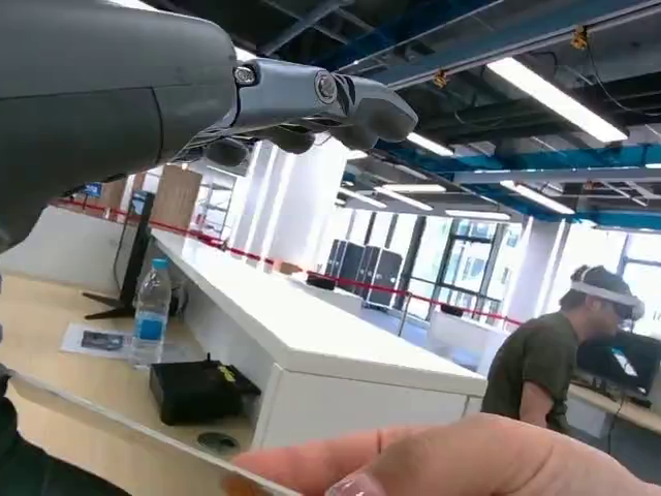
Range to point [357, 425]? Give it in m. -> About 0.357 m from the camera.
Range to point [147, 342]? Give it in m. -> About 0.912 m from the camera.
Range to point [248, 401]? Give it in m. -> About 0.798 m from the camera.
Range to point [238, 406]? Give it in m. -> About 0.789 m from the camera.
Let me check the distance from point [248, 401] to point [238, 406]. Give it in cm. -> Just about 2.1 cm.
